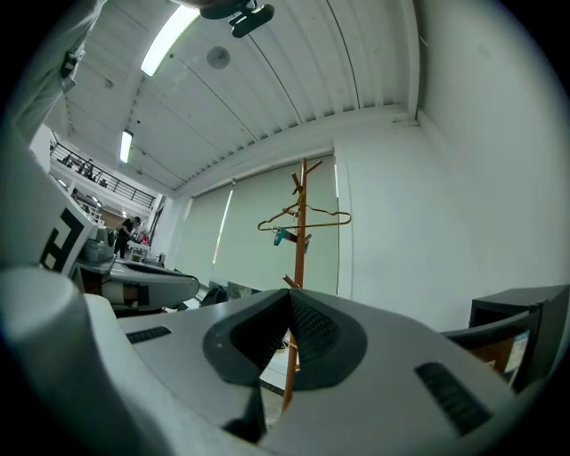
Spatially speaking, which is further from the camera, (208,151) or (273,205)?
(208,151)

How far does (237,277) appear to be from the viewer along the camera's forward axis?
1.584 meters

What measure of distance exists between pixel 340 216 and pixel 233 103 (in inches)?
73.49

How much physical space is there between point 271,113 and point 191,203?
3.139 meters

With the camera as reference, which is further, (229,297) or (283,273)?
(229,297)

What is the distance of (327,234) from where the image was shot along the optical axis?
1.249 metres

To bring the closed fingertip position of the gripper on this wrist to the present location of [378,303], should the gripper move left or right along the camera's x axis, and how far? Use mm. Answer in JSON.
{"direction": "right", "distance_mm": 601}

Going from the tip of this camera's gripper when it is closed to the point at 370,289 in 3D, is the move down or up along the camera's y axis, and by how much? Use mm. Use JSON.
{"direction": "down", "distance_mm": 394}

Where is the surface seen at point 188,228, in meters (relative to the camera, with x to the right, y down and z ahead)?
(-2.386, 0.106, 2.762)

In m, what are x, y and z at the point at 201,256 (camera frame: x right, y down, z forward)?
(-1.543, 0.584, 2.105)

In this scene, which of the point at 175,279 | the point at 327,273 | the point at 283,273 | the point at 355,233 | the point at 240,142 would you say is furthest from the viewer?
the point at 240,142

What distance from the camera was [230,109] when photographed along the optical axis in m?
1.382

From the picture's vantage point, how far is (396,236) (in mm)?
808

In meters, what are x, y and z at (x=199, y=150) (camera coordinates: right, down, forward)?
(-1.689, -1.390, 2.098)

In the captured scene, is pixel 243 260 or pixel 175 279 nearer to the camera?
pixel 175 279

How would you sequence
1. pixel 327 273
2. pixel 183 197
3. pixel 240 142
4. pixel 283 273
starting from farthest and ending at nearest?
pixel 183 197 → pixel 240 142 → pixel 283 273 → pixel 327 273

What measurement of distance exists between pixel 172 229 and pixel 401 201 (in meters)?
4.393

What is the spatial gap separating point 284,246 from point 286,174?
999 mm

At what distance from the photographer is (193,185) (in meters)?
2.869

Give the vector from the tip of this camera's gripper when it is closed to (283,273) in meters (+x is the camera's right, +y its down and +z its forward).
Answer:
(-0.045, 0.455, 1.211)

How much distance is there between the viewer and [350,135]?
1284 millimetres

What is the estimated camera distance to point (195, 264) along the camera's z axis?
6.995 ft

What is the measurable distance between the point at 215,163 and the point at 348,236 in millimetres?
2819

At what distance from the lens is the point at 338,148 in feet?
4.253

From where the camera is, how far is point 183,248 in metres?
2.583

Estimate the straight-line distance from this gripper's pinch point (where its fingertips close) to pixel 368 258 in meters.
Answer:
0.958

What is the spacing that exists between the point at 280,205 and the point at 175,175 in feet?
10.886
